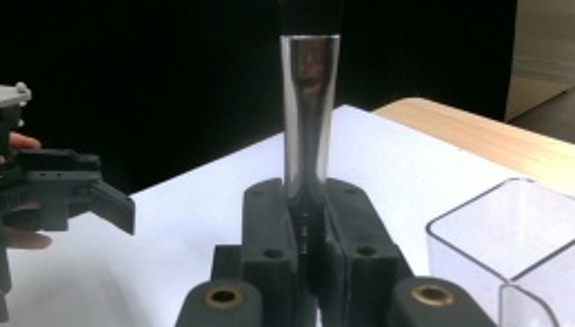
- Quick one: depth of point 382,43?
- approx. 1497mm
- I need to know if point 553,1 is closer than 3000mm to the camera. Reply YES or NO.
- YES
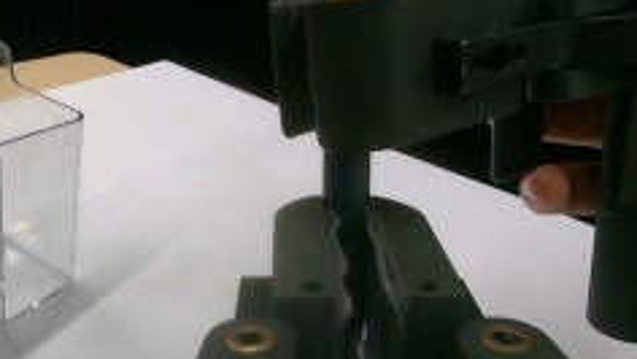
- Quick one: depth of point 187,31?
- approx. 1065mm
- I need to know if point 398,101 is closer than 150mm to the camera. Reply YES or NO.
- YES
